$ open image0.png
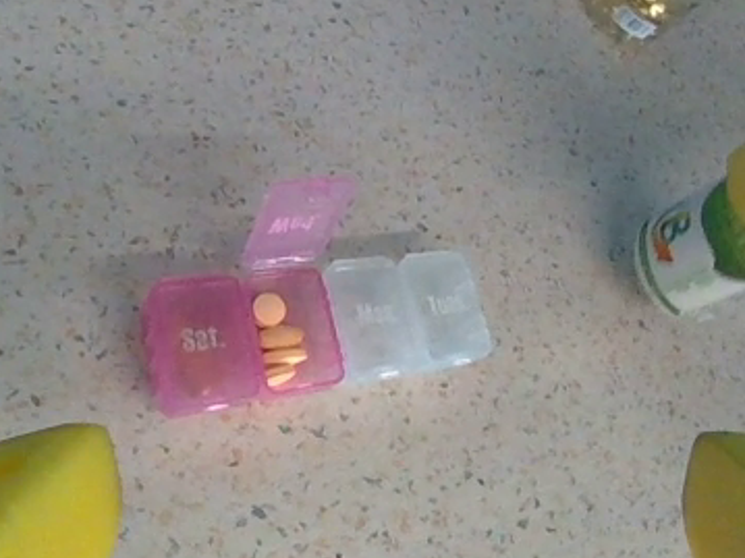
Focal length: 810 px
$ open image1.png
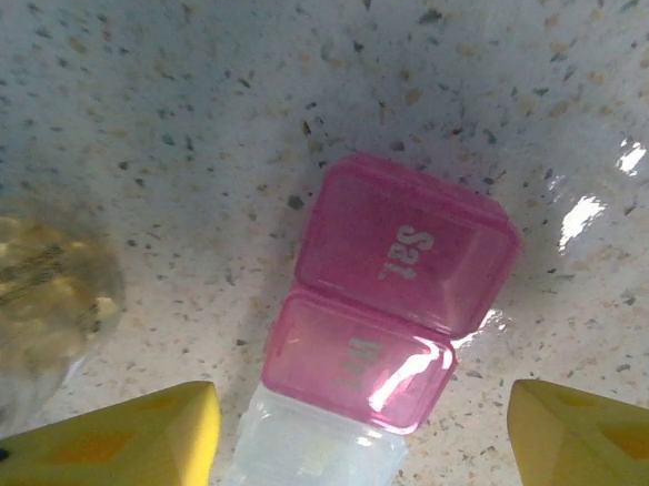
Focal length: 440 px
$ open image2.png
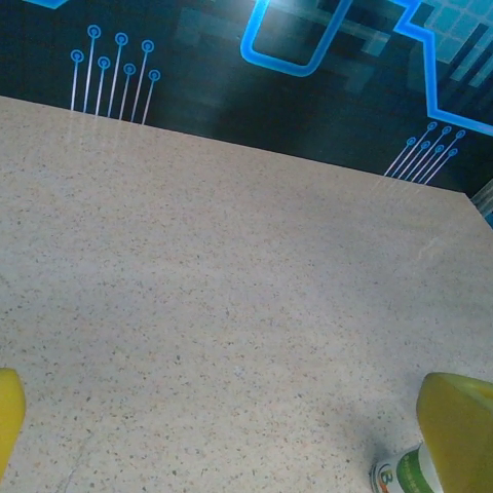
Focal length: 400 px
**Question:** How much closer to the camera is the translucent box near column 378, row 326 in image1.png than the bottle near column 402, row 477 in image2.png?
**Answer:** 0.262 m

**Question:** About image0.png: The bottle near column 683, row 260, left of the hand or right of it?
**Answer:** right

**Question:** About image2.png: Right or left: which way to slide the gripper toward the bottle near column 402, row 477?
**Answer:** right

